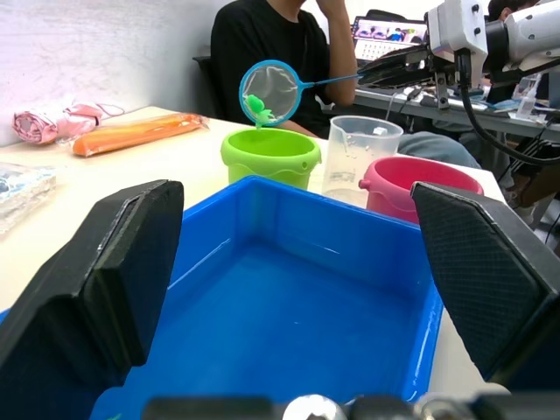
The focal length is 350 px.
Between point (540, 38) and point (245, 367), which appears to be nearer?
point (245, 367)

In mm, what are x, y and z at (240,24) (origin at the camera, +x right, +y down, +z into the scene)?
(-100, -471, 886)

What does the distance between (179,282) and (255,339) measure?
0.080 meters

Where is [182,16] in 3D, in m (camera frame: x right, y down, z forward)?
(-0.259, -0.513, 0.919)

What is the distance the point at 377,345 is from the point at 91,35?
814 mm

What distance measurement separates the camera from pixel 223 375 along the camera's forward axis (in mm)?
229

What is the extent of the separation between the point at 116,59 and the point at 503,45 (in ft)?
2.528

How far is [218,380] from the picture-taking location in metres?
0.226

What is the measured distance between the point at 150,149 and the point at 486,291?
652 mm

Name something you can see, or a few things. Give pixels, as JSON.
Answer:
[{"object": "clear cup", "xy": [358, 152]}]

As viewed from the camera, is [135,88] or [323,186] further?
[135,88]

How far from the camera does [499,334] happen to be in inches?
2.50

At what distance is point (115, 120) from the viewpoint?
772mm

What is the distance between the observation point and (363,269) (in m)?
0.321

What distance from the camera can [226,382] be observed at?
0.738 feet

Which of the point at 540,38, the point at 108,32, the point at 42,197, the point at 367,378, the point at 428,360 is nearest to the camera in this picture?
the point at 428,360

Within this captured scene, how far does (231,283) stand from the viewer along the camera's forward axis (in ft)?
1.008

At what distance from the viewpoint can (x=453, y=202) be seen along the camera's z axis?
78mm
